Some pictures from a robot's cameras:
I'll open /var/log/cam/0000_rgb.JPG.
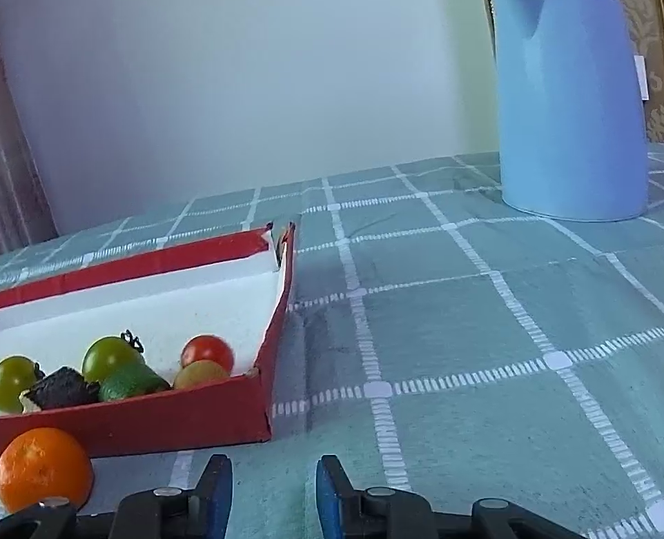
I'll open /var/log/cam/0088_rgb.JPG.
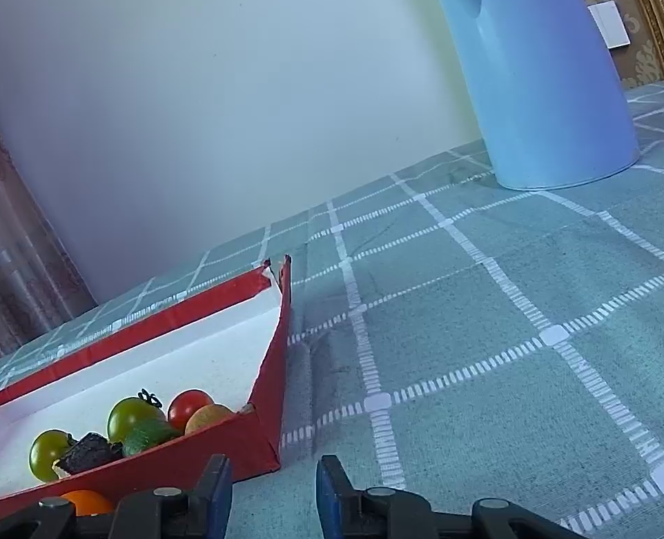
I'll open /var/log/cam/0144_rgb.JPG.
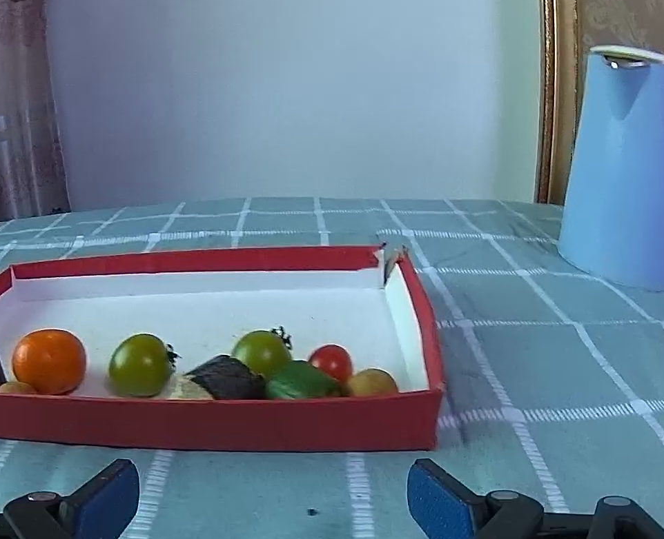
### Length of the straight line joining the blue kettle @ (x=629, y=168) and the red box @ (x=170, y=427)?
About 45.4 centimeters, straight-line.

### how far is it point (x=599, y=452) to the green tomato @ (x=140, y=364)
Best guess: 24.7 centimeters.

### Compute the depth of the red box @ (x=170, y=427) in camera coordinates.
21.9 centimeters, roughly.

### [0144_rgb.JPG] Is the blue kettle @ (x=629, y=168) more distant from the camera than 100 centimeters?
no

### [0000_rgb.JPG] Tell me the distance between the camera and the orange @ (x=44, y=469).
I'd estimate 17.1 centimeters.

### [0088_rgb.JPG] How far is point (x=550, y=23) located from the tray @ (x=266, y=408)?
Just about 36.7 centimeters.

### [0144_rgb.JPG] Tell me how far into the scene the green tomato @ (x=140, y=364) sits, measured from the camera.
That's 25.6 centimeters.

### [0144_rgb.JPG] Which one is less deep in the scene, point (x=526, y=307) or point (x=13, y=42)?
The closer one is point (x=526, y=307).

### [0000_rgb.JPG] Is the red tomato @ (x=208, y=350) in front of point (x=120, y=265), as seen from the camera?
yes

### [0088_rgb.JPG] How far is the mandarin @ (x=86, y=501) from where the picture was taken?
About 19.9 centimeters.

